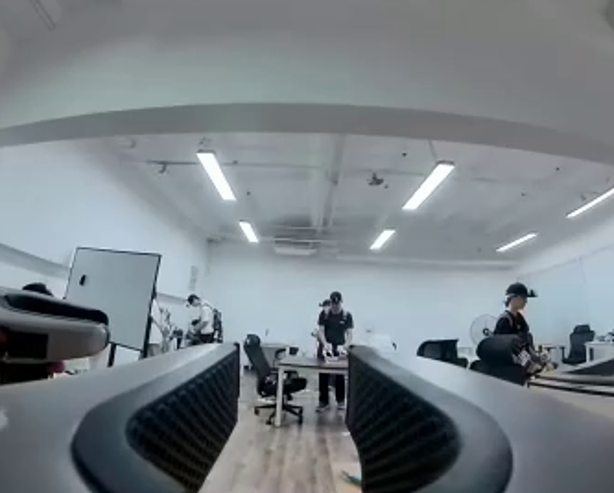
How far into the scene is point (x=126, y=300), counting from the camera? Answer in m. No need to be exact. About 2.41 meters.
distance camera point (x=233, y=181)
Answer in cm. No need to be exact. About 460 centimeters.
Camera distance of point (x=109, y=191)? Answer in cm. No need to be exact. About 319 centimeters.
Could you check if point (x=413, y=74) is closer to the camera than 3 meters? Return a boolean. True
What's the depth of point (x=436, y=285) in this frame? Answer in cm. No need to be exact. About 574 centimeters.
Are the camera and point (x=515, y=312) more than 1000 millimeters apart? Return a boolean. True
